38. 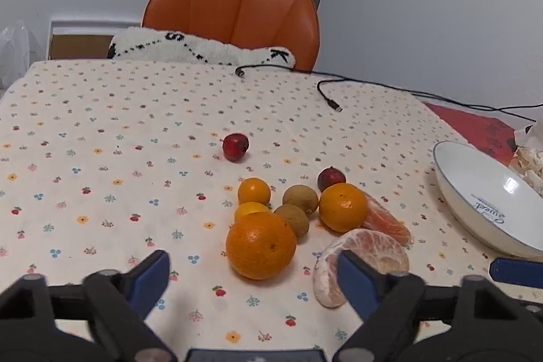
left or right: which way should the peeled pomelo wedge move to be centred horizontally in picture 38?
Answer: Left.
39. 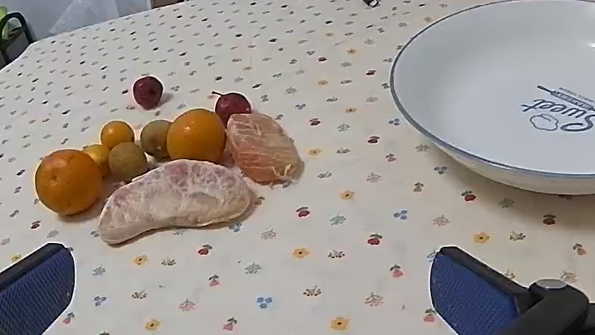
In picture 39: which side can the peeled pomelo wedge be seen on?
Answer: Left.
